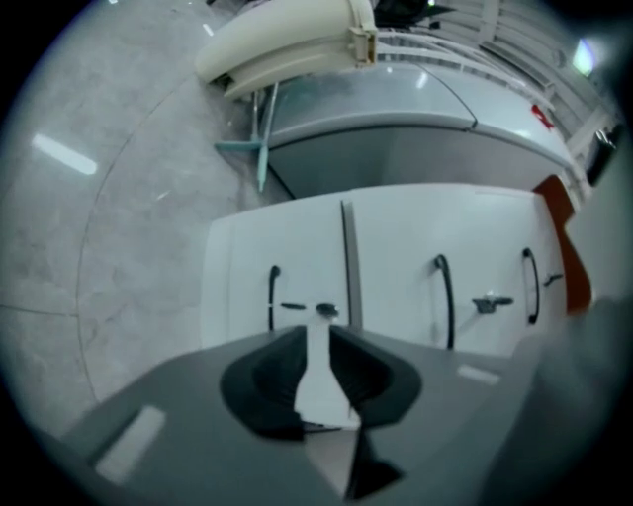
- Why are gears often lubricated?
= Lubrication reduces friction and wear between the gear teeth.
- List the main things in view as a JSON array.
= ["gripper", "white cabinet fronts", "black handles", "shiny tiled floor", "cream curved object", "pale teal legs", "grey panels"]
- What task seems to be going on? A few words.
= Possibly reaching toward white cabinet fronts
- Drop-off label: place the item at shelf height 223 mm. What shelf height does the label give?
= The label gives a shelf height of 223 mm.
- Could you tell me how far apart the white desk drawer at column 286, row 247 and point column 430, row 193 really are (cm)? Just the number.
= 19.6
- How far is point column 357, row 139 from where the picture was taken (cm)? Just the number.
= 35.2
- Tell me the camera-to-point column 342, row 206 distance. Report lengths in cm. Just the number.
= 18.3
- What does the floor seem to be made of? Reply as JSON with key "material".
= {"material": "glossy stone-look tile"}
